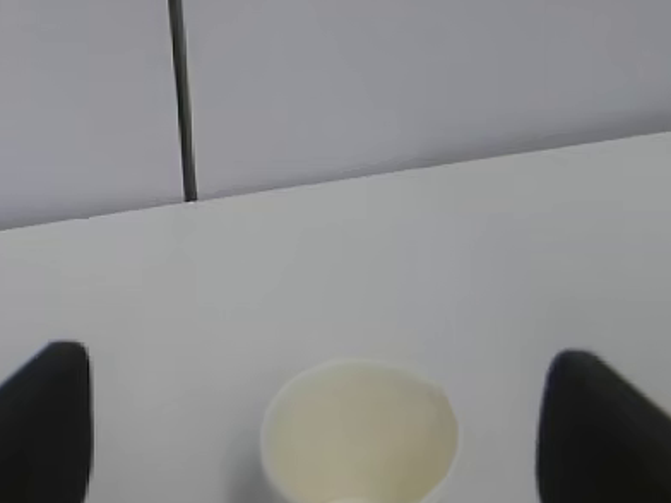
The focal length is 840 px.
1. what is distance of the paper cup at column 358, row 483 to the camera
Report lengths in millimeters. Roughly is fine. Leave out the unit.
384
2. Do you think the spot at column 577, row 206 or the spot at column 83, row 301 is closer to the camera?
spot at column 83, row 301
3. How far does the spot at column 394, row 267 lie from the point of view of this shot (millimeters)? Roughly is fine. Leave out the unit.
513
4. From the camera, how far is the spot at column 471, row 247 (millimeters)? Roughly is fine. Leave out the unit.
530
5. Camera distance of the spot at column 644, row 406 (millimeters)? Roughly is fine. Leave out the unit.
104
6. The spot at column 96, row 266 vs the spot at column 367, row 445: is the first one farther from the camera? (yes/no)
yes
